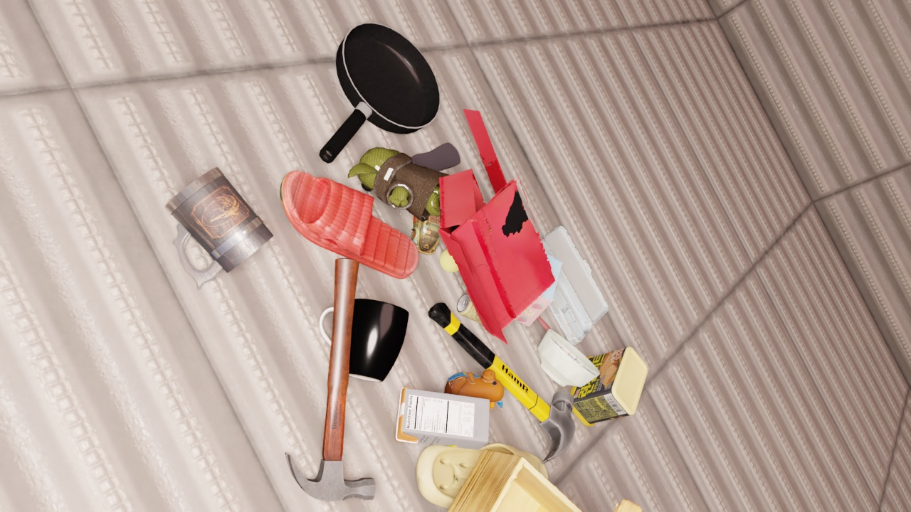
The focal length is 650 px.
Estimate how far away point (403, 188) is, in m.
0.98
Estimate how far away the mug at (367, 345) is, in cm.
89.1
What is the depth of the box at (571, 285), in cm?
127.8
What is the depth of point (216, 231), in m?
0.76
